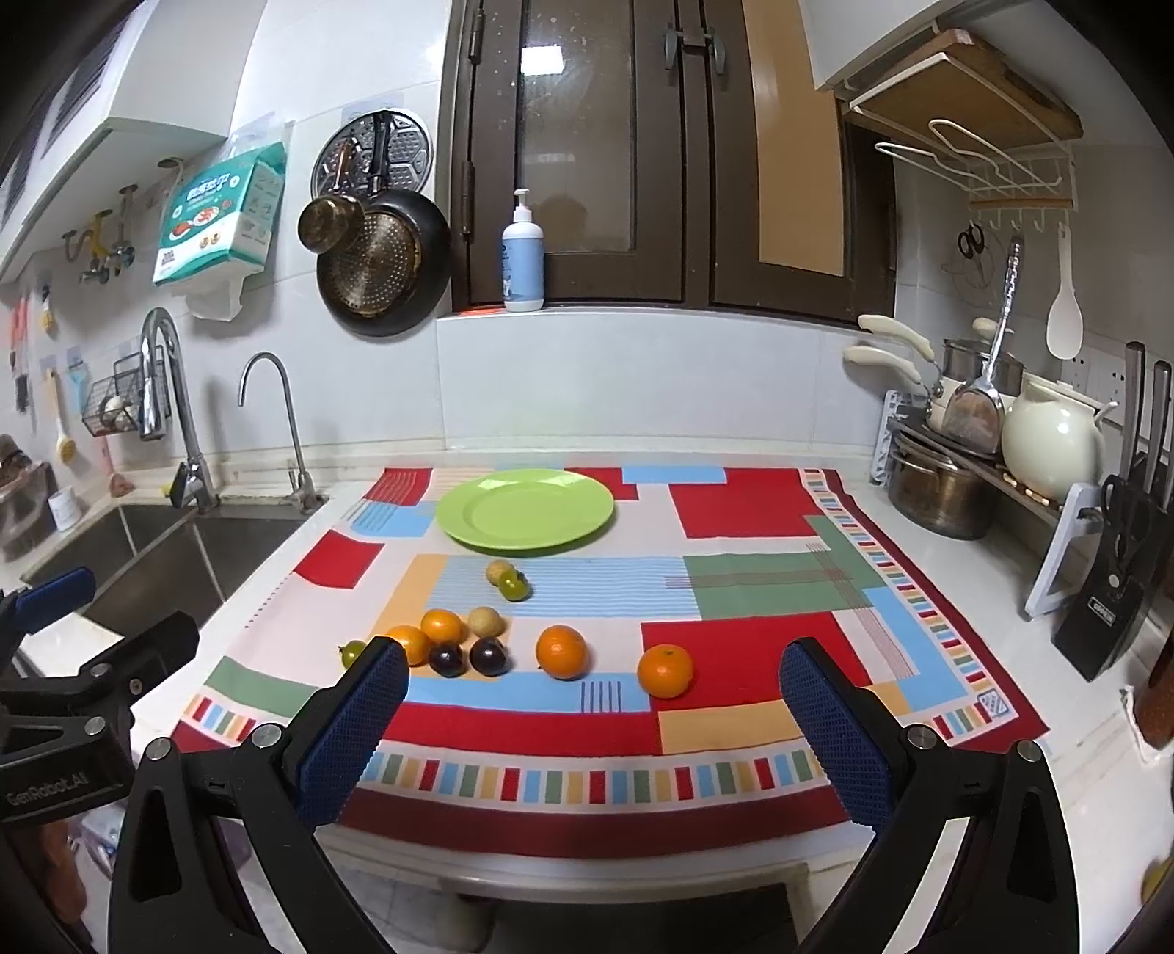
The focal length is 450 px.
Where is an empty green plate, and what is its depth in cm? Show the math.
Pixel: (525, 509)
Opposite edges: (435, 517), (616, 505)
Apparent size = √((616 - 435)² + (517 - 505)²) = 181 px
Physical size ≈ 22.1 cm
Depth = focal length × physical size / apparent size = 450 × 22.1 / 181 = 54.9 cm
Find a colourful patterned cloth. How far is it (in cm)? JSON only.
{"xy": [742, 507], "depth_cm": 58.6}
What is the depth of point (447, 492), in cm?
63.0
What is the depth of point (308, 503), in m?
0.607
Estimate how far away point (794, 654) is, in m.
0.101
